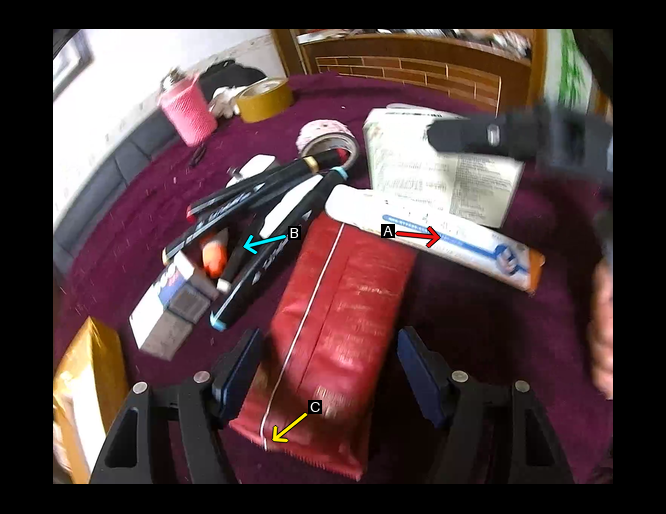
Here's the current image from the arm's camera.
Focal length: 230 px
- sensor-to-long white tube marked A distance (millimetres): 125
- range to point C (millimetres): 84
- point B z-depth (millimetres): 170
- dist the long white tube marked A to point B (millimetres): 136
